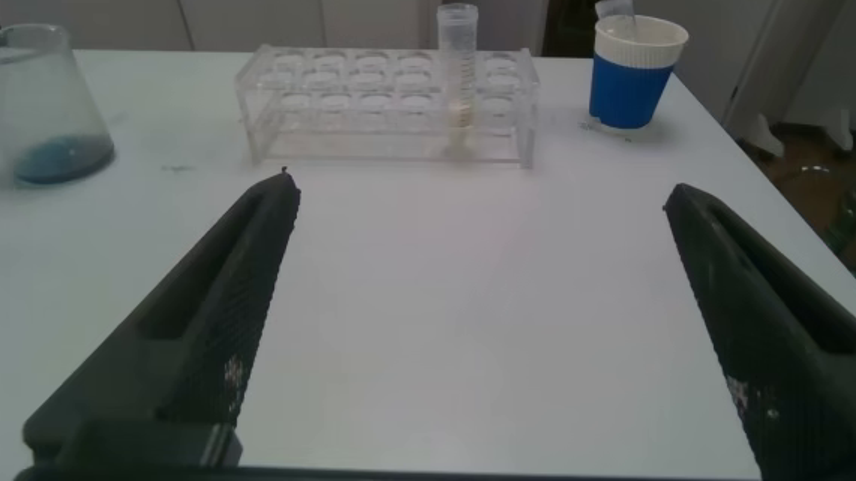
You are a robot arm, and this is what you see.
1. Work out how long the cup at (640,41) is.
10.0 cm
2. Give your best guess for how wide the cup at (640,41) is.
6.1 cm
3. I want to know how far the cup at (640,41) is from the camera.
43.4 cm
